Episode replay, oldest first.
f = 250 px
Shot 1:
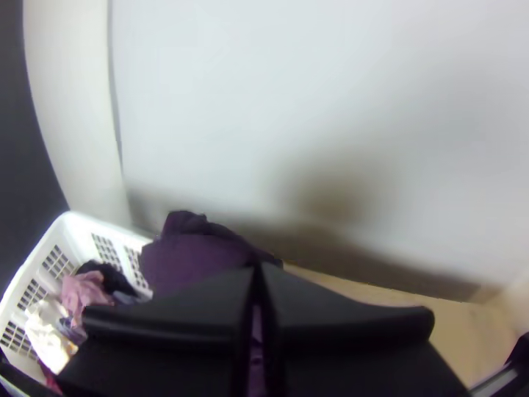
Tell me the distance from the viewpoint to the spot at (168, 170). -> 0.771 m.
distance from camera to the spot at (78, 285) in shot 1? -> Roughly 0.531 m from the viewpoint.
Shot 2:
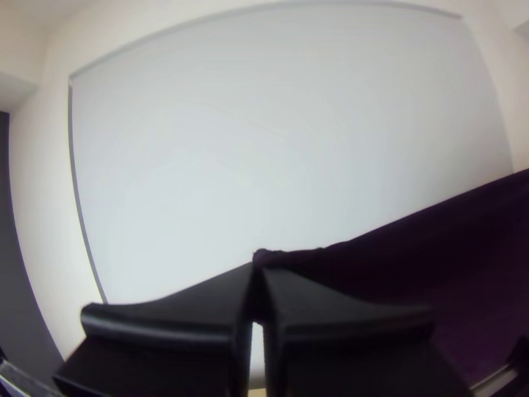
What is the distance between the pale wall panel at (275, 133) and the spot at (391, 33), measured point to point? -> 0.606 m or so.
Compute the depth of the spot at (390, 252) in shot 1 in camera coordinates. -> About 0.757 m from the camera.
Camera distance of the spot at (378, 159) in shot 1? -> Approximately 0.577 m.
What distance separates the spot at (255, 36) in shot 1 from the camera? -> Approximately 0.466 m.
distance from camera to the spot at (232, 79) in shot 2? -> The camera is 0.759 m from the spot at (232, 79) in shot 2.
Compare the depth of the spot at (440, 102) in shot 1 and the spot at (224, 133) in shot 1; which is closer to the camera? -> Should be the spot at (440, 102) in shot 1.
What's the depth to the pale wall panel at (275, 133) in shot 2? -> 0.754 m, roughly.
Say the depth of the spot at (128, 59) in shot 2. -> The spot at (128, 59) in shot 2 sits about 0.784 m away.
